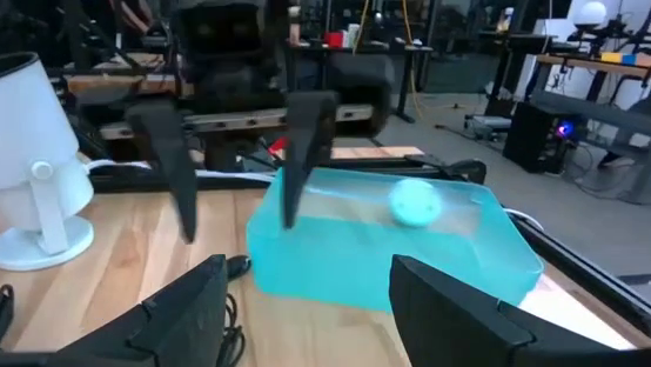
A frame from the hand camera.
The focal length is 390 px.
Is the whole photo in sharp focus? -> No, the image is somewhat soft, and the dark gripper parts near the camera look blurry.
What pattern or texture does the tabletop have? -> Light wood grain in strips
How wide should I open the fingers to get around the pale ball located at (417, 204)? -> 63 mm
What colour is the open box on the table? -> The box is turquoise.
